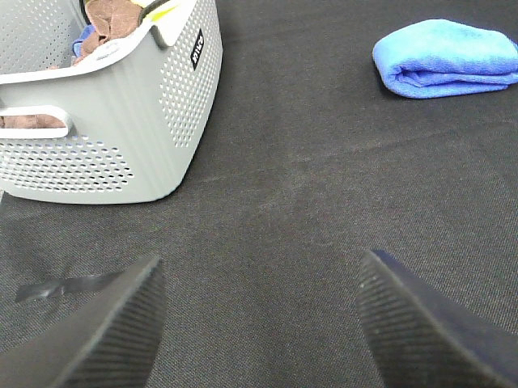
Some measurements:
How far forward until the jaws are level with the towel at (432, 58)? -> roughly 39.2 cm
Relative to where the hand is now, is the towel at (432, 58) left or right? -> right
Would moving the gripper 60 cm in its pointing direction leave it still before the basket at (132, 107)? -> no
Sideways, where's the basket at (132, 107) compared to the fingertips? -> 10.4 cm to the left
